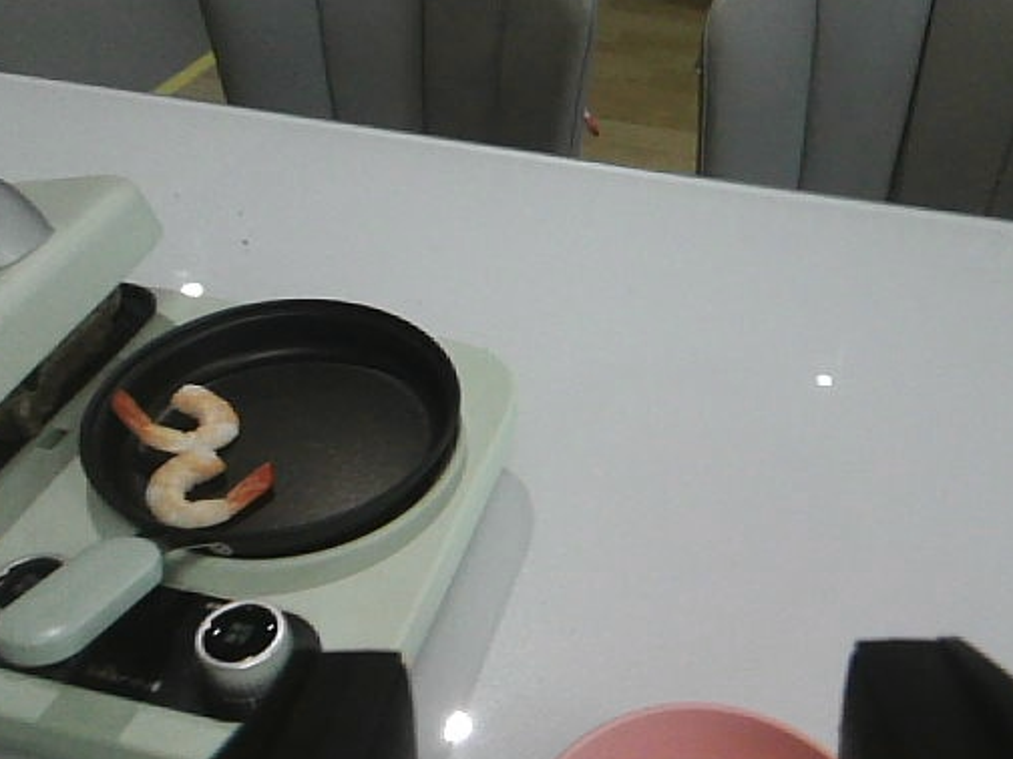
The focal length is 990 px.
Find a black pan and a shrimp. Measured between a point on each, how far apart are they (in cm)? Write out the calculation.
Black pan: pixel (340, 390), depth ≈ 49.7 cm
Shrimp: pixel (193, 466), depth ≈ 43.9 cm
Gap in the image plane ≈ 6.1 cm
Depth gap = 49.7 − 43.9 = 5.8 cm
Straight-line distance = √(gap in the image plane² + depth gap²) = √(6.1² + 5.8²) = 8.4 cm
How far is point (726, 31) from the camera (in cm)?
104.2
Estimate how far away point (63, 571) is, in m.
0.352
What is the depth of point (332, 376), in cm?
50.4
